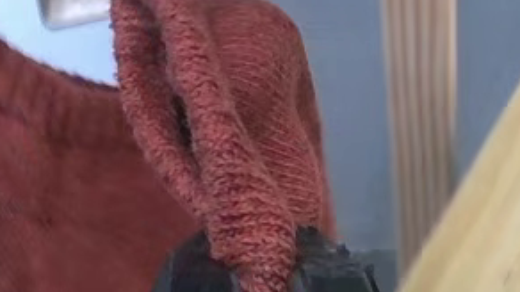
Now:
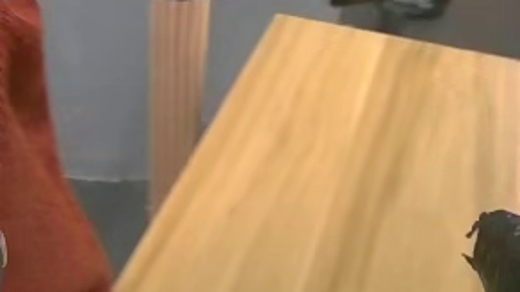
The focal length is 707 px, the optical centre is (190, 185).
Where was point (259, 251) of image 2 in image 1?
out of view
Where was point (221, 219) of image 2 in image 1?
[492, 288]
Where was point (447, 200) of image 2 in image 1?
out of view
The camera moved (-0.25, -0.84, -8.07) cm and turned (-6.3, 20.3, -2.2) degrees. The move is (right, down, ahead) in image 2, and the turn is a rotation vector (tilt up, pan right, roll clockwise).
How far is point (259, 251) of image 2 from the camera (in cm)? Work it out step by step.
Same point in image 1: out of view, so can't triangulate
Estimated depth ≈ 42.0 cm
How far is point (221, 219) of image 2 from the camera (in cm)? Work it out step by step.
Same point in image 1: (492, 288)
Lens distortion: small
Corrected for the turn = (492, 288) rotated by (6.3, -20.3, 2.2) degrees = (221, 210)
Parallax in y = 210 − 219 = -9 px, too small to triangulate
Estimated depth ≈ 44.1 cm
